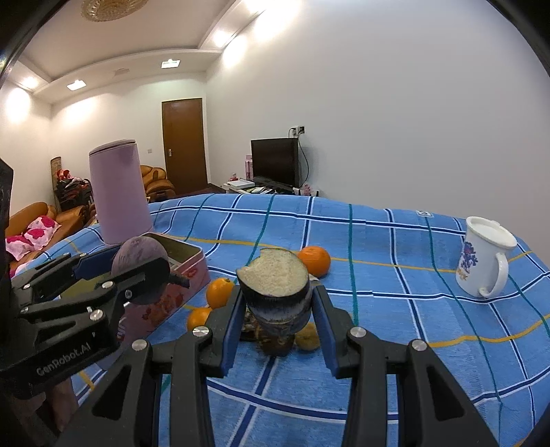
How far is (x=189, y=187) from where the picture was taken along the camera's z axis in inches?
163.61

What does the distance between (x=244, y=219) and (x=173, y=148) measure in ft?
13.94

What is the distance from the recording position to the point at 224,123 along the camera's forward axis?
3.05 m

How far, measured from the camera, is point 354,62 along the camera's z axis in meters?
1.04

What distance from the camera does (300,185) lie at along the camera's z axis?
1.87 m

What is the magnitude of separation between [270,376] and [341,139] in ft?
5.23

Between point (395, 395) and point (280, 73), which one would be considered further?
point (280, 73)

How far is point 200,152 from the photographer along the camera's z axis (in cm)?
402.4

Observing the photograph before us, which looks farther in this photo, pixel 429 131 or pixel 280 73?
pixel 280 73

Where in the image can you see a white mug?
(485, 256)

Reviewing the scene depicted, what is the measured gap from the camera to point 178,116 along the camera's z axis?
11.377 ft

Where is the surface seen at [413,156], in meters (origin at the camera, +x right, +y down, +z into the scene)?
(0.808, -0.477, 1.004)

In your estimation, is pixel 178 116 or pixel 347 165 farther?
pixel 178 116

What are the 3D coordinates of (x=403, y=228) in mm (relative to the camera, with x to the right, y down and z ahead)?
(219, -14, 320)

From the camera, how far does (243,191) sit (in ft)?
7.14

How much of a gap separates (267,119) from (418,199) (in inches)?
70.03

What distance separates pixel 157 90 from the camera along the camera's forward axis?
2.98 m

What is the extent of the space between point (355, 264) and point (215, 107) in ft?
13.23

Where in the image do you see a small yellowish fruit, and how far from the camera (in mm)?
[308,335], 171 mm
